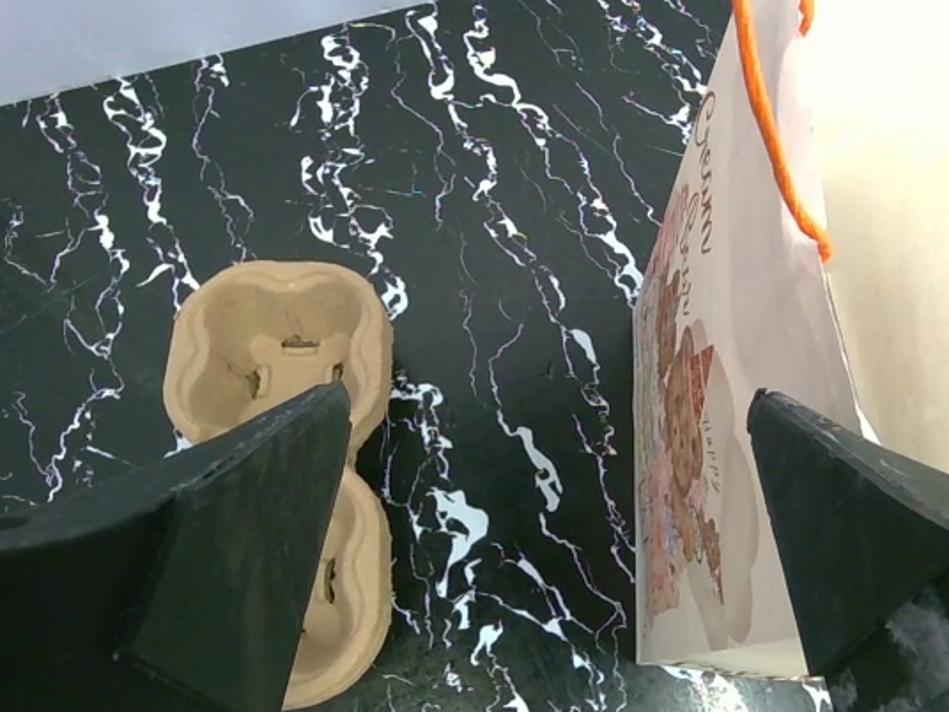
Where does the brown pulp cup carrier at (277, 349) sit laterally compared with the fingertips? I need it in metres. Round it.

Left by 0.16 metres

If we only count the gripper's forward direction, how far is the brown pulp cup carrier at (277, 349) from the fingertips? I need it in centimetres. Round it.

Roughly 16 centimetres

